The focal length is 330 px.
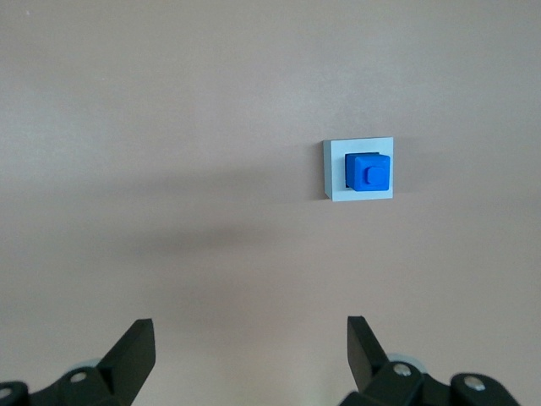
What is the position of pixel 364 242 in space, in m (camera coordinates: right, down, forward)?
(0.161, 0.069, 0.580)

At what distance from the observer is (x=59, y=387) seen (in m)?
0.096

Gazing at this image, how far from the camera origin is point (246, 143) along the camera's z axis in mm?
547

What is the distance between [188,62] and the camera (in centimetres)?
52.1

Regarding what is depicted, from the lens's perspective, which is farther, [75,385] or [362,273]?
[362,273]

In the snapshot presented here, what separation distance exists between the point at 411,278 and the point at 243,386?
0.388 metres

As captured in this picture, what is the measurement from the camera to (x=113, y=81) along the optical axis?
0.527m

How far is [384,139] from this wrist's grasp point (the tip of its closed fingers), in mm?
385

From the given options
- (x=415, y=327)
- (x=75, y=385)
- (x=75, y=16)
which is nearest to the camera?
(x=75, y=385)

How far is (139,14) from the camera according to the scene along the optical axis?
1.664ft

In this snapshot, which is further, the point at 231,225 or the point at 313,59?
the point at 231,225

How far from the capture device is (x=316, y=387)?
640mm

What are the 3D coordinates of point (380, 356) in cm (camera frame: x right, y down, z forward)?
(3.4, 4.9, 10.5)

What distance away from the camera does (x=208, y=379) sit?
63.6 cm

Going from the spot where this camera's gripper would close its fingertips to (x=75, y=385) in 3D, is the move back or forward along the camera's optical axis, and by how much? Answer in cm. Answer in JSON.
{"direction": "back", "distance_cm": 5.9}

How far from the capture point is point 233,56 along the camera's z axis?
0.519 meters

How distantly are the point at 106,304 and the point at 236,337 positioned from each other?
0.251m

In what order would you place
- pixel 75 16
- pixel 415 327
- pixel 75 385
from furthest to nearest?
pixel 415 327 → pixel 75 16 → pixel 75 385

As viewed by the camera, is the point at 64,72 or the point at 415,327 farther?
the point at 415,327

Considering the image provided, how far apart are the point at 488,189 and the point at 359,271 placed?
0.866 feet

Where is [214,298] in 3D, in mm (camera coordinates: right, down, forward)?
(-111, 175, 602)

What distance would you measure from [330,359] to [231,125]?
0.475 m

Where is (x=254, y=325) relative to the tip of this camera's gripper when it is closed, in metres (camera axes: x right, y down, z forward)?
(-0.028, 0.176, 0.458)

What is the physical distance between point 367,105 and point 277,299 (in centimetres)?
37.5

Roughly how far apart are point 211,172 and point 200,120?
0.087 m

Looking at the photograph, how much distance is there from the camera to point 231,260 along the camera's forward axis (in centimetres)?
58.8

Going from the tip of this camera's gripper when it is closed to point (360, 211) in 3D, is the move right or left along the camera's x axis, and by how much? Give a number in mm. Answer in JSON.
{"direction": "right", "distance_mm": 160}
